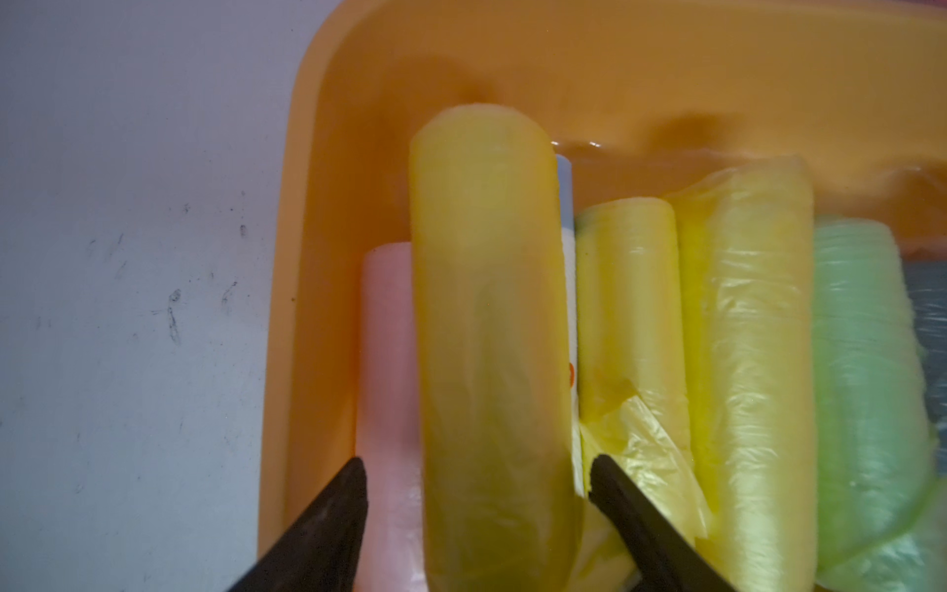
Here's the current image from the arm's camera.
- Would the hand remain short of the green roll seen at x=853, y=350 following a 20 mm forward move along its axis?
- Yes
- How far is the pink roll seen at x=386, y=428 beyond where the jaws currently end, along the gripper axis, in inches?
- 1.0 in
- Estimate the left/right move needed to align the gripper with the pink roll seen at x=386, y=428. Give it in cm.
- 3.2 cm left
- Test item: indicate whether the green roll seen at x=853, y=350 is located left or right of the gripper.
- Right
